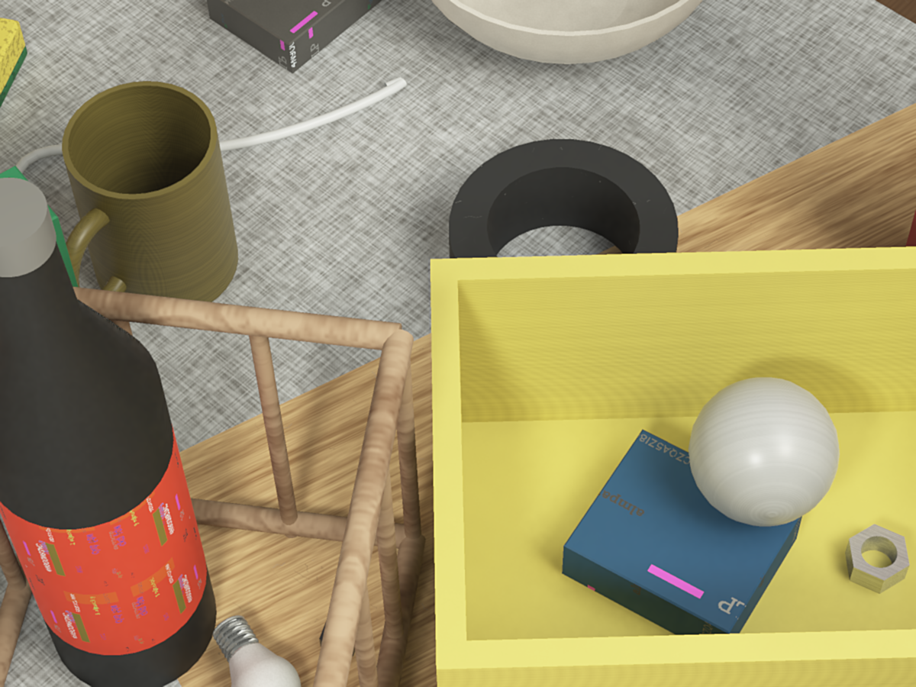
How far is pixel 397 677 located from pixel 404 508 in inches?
2.99

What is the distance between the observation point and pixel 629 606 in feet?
3.014

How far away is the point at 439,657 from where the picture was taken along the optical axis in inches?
30.76

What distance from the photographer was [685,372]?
95.0cm

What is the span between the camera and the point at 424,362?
100.7 centimetres

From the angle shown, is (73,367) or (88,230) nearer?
(73,367)

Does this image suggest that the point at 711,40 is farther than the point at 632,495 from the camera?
Yes

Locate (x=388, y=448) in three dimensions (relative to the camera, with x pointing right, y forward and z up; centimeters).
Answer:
(-2.7, 77.2, -4.0)

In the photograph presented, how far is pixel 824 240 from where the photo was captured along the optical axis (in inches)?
41.19

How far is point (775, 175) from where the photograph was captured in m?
1.072

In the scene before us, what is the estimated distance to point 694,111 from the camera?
3.605ft

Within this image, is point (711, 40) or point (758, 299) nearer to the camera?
point (758, 299)

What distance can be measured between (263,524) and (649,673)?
0.232 m

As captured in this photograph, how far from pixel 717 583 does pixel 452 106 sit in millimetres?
337

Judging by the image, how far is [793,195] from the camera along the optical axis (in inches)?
41.89

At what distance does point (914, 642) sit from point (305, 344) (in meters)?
0.364

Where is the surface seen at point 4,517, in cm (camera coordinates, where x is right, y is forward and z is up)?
(-18.2, 80.4, -7.0)
